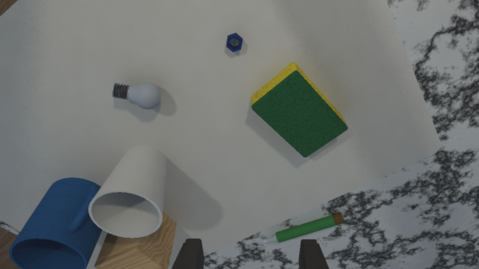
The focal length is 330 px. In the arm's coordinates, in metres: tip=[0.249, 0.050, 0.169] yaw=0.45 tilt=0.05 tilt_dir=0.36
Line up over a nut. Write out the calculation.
Nut: pixel (231, 46)
Where the gripper would land: (245, 37)
Error right in the picture ≈ -0.015 m
Error up in the picture ≈ -0.008 m
Picture right, in the arm's axes = (cos(yaw), sin(yaw)) = (cos(0.45), sin(0.45)) = (0.900, 0.435)
Picture up, in the arm's axes = (-sin(yaw), cos(yaw)) = (-0.435, 0.900)
Move = error right × picture right + error up × picture up = -0.015 × (0.900, 0.435) + (-0.008) × (-0.435, 0.900) = (-0.010, -0.014) m
New position = tip + move = (0.249, 0.050) + (-0.010, -0.014) = (0.239, 0.036) m
Distance to move = √((-0.010)² + (-0.014)²) = 0.017 m
Lined up before moving (within 0.02 m)? 0.017 < 0.02, so yes
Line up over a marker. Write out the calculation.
Marker: pixel (306, 228)
Where the gripper would land: (245, 37)
Error right in the picture ≈ 0.090 m
Error up in the picture ≈ -0.302 m
Picture right, in the arm's axes = (cos(yaw), sin(yaw)) = (cos(0.45), sin(0.45)) = (0.900, 0.435)
Picture up, in the arm's axes = (-sin(yaw), cos(yaw)) = (-0.435, 0.900)
Move = error right × picture right + error up × picture up = 0.090 × (0.900, 0.435) + (-0.302) × (-0.435, 0.900) = (0.212, -0.233) m
New position = tip + move = (0.249, 0.050) + (0.212, -0.233) = (0.461, -0.183) m
Distance to move = √(0.212² + (-0.233)²) = 0.315 m
Lined up before moving (within 0.02 m)? 0.315 ≥ 0.02, so no
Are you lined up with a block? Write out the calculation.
Block: pixel (137, 254)
Where the gripper would land: (245, 37)
Error right in the picture ≈ -0.146 m
Error up in the picture ≈ -0.254 m
Picture right, in the arm's axes = (cos(yaw), sin(yaw)) = (cos(0.45), sin(0.45)) = (0.900, 0.435)
Picture up, in the arm's axes = (-sin(yaw), cos(yaw)) = (-0.435, 0.900)
Move = error right × picture right + error up × picture up = -0.146 × (0.900, 0.435) + (-0.254) × (-0.435, 0.900) = (-0.021, -0.292) m
New position = tip + move = (0.249, 0.050) + (-0.021, -0.292) = (0.228, -0.242) m
Distance to move = √((-0.021)² + (-0.292)²) = 0.293 m
Lined up (within 0.02 m)? 0.293 ≥ 0.02, so no
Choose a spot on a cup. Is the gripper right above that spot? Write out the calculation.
Cup: pixel (131, 208)
Where the gripper would land: (245, 37)
Error right in the picture ≈ -0.148 m
Error up in the picture ≈ -0.197 m
Picture right, in the arm's axes = (cos(yaw), sin(yaw)) = (cos(0.45), sin(0.45)) = (0.900, 0.435)
Picture up, in the arm's axes = (-sin(yaw), cos(yaw)) = (-0.435, 0.900)
Move = error right × picture right + error up × picture up = -0.148 × (0.900, 0.435) + (-0.197) × (-0.435, 0.900) = (-0.048, -0.242) m
New position = tip + move = (0.249, 0.050) + (-0.048, -0.242) = (0.201, -0.192) m
Distance to move = √((-0.048)² + (-0.242)²) = 0.247 m
Lined up (within 0.02 m)? 0.247 ≥ 0.02, so no
